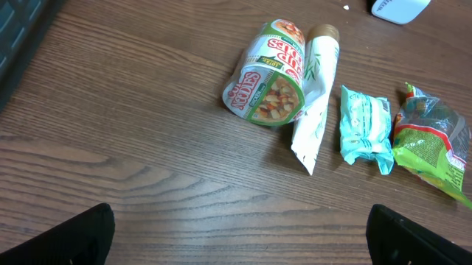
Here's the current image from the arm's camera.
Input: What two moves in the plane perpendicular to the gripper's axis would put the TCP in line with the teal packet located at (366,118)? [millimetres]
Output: right 174, down 52
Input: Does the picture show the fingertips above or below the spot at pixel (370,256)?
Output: above
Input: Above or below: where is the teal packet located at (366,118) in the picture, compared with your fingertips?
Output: above
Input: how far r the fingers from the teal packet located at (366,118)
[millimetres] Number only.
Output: 290
